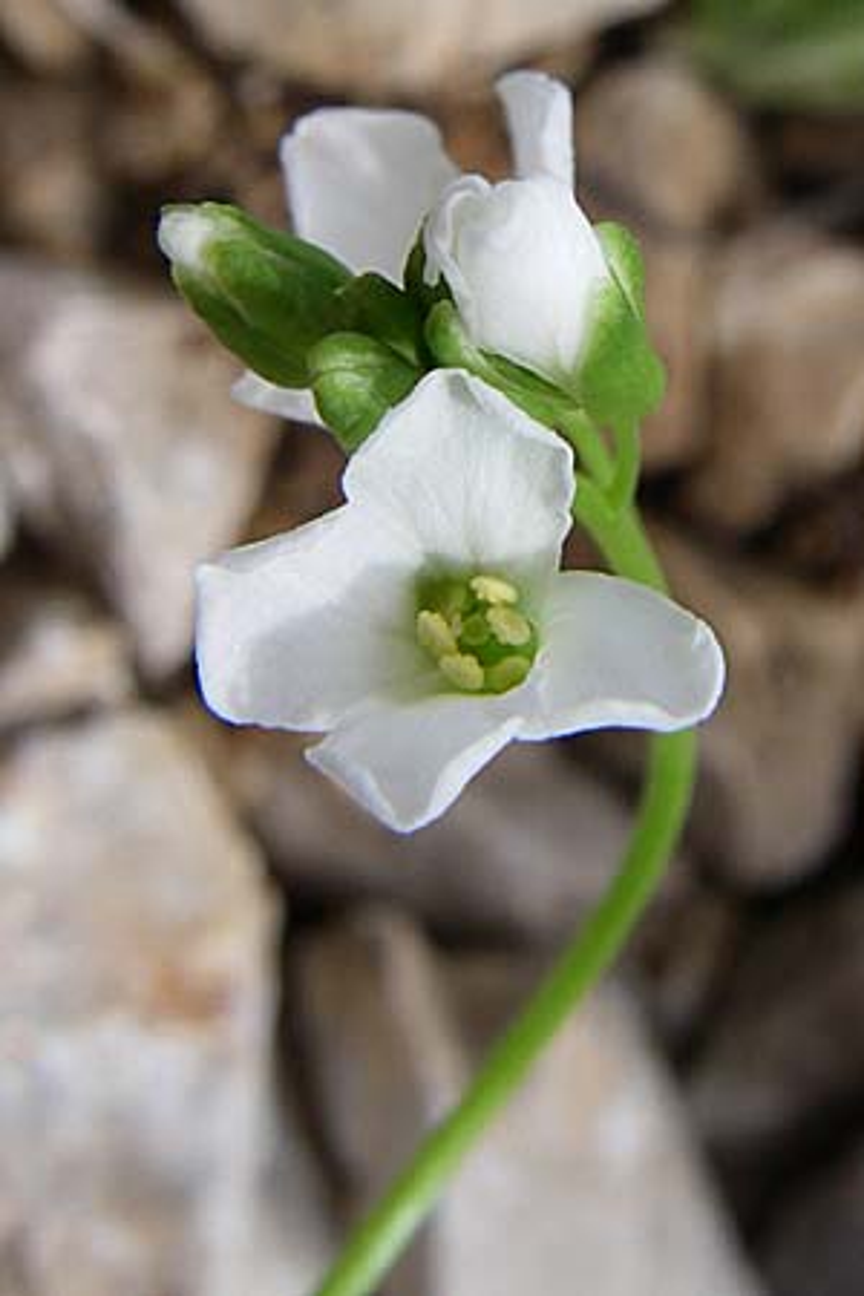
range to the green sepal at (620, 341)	84 mm
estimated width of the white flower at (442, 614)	11 mm
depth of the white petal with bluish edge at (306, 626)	84 mm
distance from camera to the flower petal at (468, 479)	83 mm
